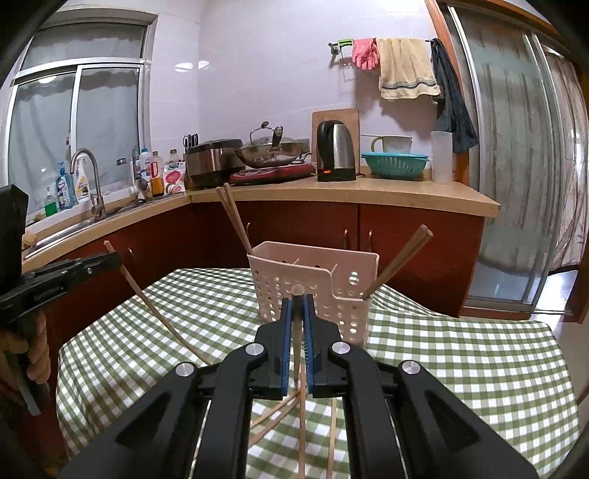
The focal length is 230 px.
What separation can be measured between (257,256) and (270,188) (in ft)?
1.376

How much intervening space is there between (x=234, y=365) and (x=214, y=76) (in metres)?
1.864

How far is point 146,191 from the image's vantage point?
107.0cm

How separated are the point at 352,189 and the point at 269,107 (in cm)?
96.2

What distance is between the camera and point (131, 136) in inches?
44.56

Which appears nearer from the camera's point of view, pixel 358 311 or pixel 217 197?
pixel 358 311

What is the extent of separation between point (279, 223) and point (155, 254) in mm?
526

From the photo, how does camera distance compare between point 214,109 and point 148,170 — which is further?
point 214,109

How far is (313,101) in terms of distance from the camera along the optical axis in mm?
1049

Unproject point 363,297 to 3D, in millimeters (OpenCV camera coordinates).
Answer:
(84, 61, 269)

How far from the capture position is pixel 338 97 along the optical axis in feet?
3.234

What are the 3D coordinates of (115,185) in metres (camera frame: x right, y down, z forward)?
(-1.173, -0.404, 1.071)

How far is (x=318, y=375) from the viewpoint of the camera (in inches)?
2.53

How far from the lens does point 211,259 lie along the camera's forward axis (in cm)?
99.7

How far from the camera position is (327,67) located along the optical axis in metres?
0.933

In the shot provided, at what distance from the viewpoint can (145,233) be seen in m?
0.736

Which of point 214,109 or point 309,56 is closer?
point 309,56
